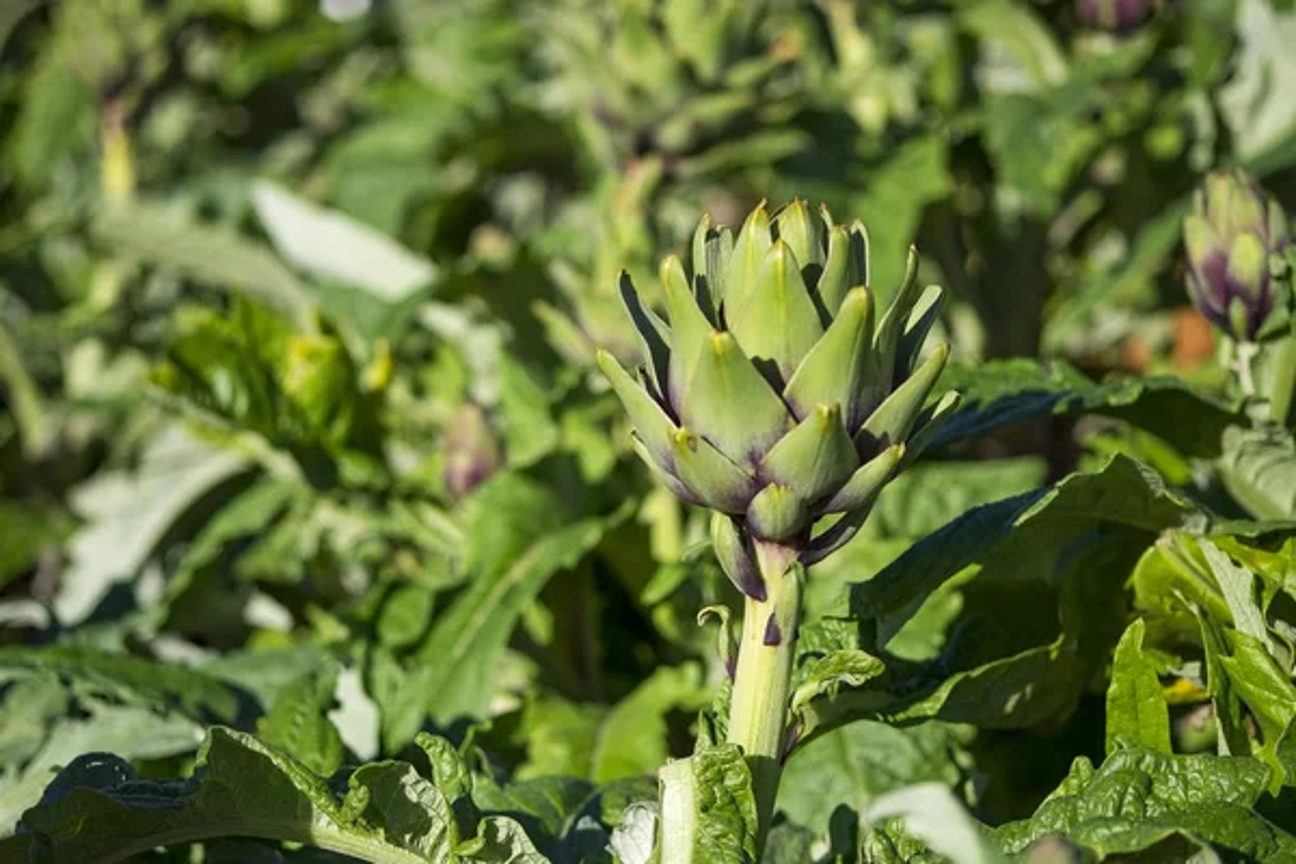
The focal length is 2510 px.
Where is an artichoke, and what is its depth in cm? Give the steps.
Location: (780, 383)
Edges: (759, 599), (798, 201)
Span in pixels = √((798 - 759)² + (599 - 201)²) = 400 px
Real span ≈ 10.6 cm
Distance = focal length × real span / span in pixels = 2510 × 10.6 / 400 = 66.5 cm
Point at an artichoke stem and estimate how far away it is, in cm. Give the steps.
Location: (767, 675)
Edges: (759, 847), (778, 545)
Span in pixels = √((778 - 759)² + (847 - 545)²) = 303 px
Real span ≈ 8.4 cm
Distance = focal length × real span / span in pixels = 2510 × 8.4 / 303 = 69.6 cm
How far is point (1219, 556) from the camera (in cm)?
77.5
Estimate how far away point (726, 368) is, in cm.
65.1
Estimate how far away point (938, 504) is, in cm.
101.9
